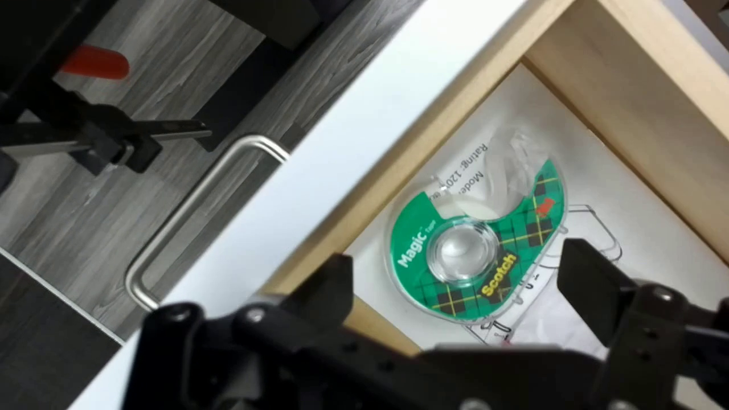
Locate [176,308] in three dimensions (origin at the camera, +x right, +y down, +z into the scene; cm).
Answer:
(-4.8, 2.6, 10.4)

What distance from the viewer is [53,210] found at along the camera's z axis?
0.894m

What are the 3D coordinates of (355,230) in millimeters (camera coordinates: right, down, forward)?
(-4, 8, 140)

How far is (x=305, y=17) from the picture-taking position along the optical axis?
71.7 cm

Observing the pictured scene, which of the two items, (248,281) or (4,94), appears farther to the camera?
(4,94)

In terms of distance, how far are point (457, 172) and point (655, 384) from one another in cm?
14.9

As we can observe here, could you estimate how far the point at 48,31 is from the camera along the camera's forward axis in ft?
0.559

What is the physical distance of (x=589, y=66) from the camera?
0.166 meters

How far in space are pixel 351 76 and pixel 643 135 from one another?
28.74 inches

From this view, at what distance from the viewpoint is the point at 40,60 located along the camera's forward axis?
17.5 cm

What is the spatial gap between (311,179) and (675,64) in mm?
118

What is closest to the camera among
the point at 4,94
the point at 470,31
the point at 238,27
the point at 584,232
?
the point at 470,31

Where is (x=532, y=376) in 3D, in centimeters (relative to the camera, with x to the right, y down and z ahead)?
(3.4, 3.6, 8.7)

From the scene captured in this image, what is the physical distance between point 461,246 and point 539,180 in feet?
0.168

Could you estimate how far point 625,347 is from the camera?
0.087 meters

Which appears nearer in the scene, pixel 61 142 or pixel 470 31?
pixel 470 31

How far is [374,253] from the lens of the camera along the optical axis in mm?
218

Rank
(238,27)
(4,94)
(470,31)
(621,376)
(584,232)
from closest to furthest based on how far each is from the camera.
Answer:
(621,376), (470,31), (4,94), (584,232), (238,27)

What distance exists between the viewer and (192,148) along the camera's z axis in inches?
34.02

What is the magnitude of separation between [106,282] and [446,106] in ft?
3.320

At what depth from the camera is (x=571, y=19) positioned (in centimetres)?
14.8

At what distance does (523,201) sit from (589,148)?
48 mm

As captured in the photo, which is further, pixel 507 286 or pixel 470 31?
pixel 507 286
